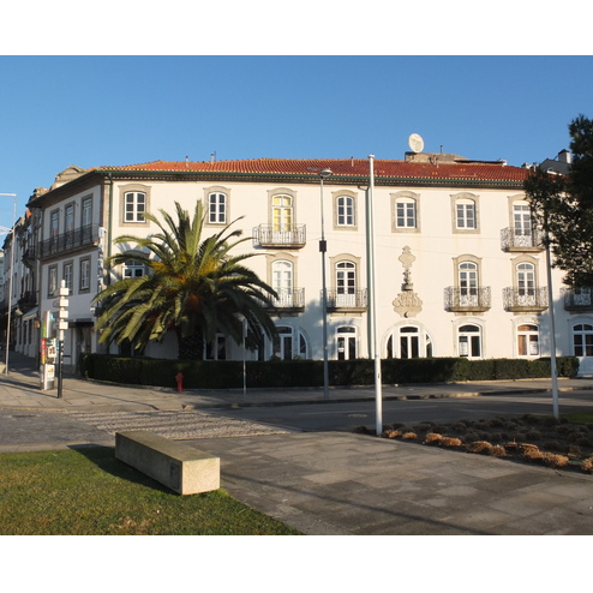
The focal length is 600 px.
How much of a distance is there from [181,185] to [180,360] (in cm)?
1001

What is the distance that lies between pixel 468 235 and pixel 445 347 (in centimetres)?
647

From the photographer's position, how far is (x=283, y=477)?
344 inches

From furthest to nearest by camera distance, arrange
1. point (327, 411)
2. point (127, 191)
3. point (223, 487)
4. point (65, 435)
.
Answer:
point (127, 191) > point (327, 411) > point (65, 435) > point (223, 487)

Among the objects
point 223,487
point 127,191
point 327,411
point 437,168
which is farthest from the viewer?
point 437,168

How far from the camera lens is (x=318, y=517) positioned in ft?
21.5

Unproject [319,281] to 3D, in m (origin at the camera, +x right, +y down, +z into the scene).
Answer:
(1.25, -0.80, 32.27)

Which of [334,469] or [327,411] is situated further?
[327,411]

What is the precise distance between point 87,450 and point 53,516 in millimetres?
5154

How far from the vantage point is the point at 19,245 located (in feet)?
179

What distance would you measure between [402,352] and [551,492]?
25498 mm

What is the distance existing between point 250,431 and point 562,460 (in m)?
7.39

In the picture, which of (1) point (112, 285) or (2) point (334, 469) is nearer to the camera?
(2) point (334, 469)

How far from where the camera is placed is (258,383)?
27.0 meters

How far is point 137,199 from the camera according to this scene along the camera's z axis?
1237 inches

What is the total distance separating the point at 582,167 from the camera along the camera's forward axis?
38.8 feet

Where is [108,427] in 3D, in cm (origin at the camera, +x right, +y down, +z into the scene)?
(-475, 332, 1534)

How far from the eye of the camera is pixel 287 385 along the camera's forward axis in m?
27.4

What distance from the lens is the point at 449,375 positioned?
1203 inches

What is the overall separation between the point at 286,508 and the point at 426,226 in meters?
28.4

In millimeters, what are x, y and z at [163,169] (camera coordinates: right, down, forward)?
(-6937, -6625, 31698)

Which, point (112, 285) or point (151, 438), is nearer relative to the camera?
point (151, 438)

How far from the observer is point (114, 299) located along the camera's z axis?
27129 millimetres
